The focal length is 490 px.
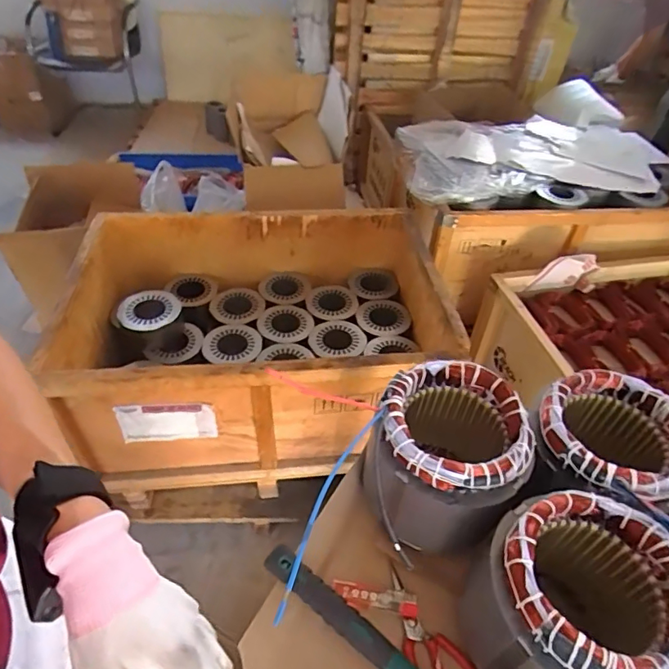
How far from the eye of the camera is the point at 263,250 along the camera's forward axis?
138.0 cm

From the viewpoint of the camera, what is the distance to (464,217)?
1330mm

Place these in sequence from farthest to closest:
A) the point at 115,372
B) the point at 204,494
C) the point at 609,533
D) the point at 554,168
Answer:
the point at 554,168 > the point at 204,494 > the point at 115,372 > the point at 609,533

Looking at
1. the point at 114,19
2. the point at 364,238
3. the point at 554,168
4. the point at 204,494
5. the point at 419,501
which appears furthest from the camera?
the point at 114,19

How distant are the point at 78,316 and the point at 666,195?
165.5 cm

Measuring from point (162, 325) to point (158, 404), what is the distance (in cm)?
24.4

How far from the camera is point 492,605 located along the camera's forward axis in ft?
1.58

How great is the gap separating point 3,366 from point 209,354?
0.86m

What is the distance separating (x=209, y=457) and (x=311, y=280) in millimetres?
585

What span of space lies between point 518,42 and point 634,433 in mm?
2020

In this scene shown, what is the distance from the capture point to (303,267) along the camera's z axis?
141.0 centimetres

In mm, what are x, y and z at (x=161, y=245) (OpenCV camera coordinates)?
(-446, -229, 1274)

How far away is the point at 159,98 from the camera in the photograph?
2.51 metres

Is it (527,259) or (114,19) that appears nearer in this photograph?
(527,259)

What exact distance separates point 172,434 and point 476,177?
1055 mm

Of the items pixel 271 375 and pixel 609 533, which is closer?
pixel 609 533

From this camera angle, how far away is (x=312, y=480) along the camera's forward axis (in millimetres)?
1243

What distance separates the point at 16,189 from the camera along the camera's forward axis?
211.6 cm

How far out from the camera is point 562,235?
1.42m

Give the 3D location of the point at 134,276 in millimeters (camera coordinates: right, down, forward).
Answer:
(-514, -148, 1270)

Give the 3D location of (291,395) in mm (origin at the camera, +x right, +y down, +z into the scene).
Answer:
(-90, 127, 1031)

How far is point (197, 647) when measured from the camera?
0.30m
